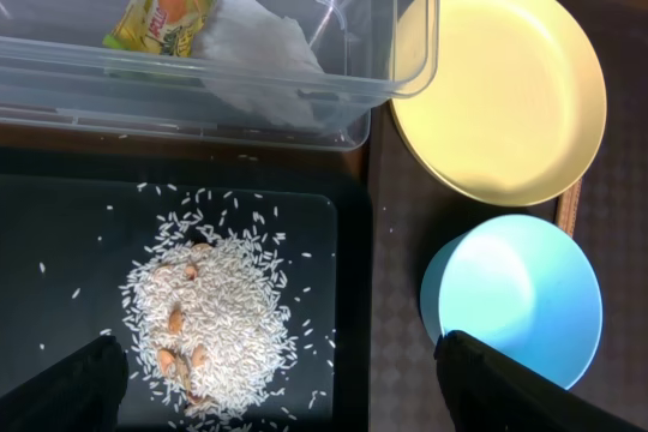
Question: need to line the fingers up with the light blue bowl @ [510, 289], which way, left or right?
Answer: Right, as far as I can tell.

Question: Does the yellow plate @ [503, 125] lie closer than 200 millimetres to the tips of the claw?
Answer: no

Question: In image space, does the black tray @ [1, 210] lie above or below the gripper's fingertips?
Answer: In the 2D image, the black tray @ [1, 210] is above the gripper's fingertips.

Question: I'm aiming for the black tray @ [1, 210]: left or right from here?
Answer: Should be left.

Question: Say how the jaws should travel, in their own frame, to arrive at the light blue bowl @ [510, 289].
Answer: Move 178 millimetres to the right, 108 millimetres down and 170 millimetres forward.

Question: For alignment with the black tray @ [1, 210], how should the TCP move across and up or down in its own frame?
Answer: The in-plane displacement from the gripper axis to the black tray @ [1, 210] amounts to 175 millimetres to the left and 33 millimetres down.

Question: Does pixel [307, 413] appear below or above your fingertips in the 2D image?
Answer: In the 2D image, pixel [307, 413] is below the fingertips.

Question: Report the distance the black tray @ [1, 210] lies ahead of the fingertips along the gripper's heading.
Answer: Close to 151 millimetres.

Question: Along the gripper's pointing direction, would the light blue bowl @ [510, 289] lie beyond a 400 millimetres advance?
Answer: no

